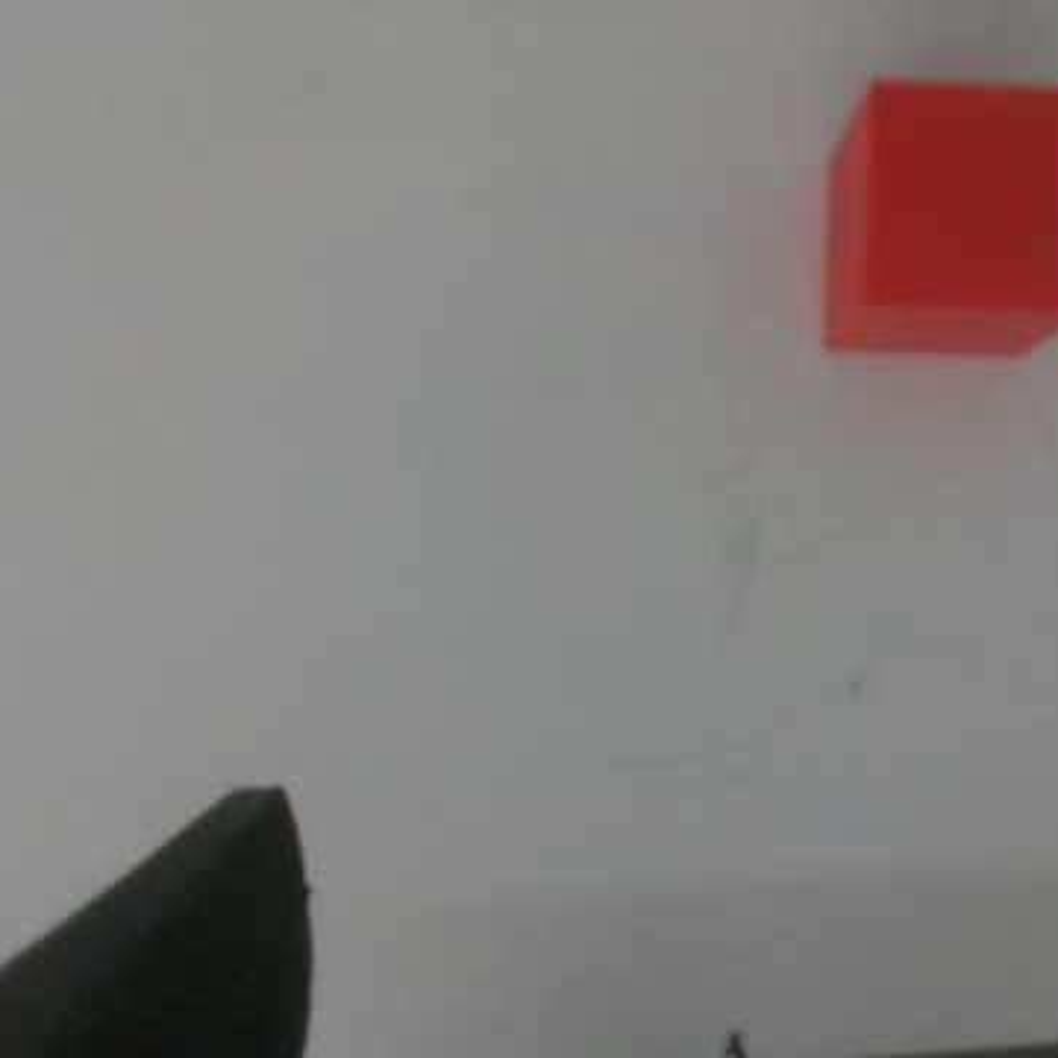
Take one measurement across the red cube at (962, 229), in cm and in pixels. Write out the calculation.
Actual size ≈ 5.8 cm
Endpoints: (958, 350), (967, 85)
Size in pixels = √((967 − 958)² + (350 − 85)²) = 265 px
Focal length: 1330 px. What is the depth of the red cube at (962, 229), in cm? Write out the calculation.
Depth = focal length × actual size ÷ size in pixels = 1330 × 5.8 ÷ 265 = 29.1 cm
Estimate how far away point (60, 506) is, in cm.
31.4
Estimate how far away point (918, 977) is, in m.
0.320
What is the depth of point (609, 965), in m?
0.317
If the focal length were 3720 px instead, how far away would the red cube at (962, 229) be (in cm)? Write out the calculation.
Depth = focal length × actual size ÷ size in pixels = 3720 × 5.8 ÷ 265 = 81.4 cm
